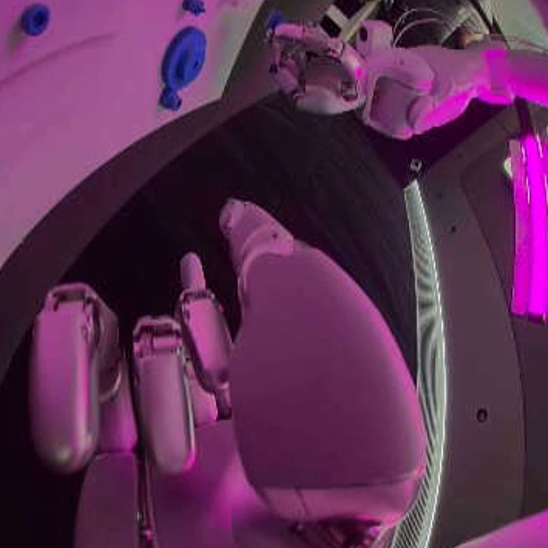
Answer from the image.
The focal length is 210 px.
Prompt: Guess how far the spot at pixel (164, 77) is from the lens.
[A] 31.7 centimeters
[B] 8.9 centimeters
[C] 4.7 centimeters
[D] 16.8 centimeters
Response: D

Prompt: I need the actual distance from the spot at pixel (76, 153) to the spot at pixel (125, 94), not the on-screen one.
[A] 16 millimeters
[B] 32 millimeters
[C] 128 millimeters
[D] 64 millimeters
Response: D

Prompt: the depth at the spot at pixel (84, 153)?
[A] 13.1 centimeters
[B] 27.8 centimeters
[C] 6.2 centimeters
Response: A

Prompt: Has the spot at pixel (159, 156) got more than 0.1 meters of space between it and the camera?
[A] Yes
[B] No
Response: A

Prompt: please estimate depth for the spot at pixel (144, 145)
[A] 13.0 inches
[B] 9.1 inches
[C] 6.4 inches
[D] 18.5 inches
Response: B

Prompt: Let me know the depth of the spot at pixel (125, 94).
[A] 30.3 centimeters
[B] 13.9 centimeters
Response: B

